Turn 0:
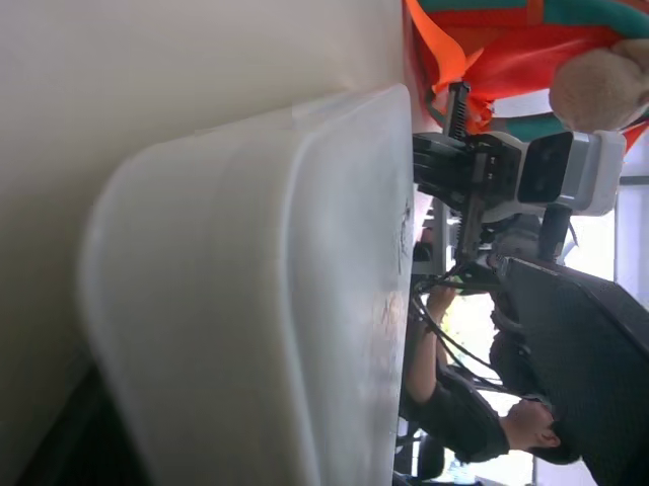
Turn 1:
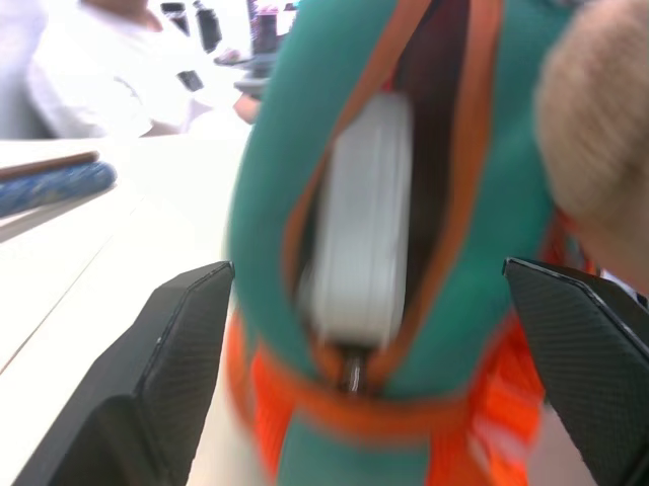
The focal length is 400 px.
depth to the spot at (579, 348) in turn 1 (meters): 0.073
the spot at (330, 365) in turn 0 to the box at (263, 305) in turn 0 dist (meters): 0.026
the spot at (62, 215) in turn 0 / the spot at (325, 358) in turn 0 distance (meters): 0.060
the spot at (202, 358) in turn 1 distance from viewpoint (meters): 0.078
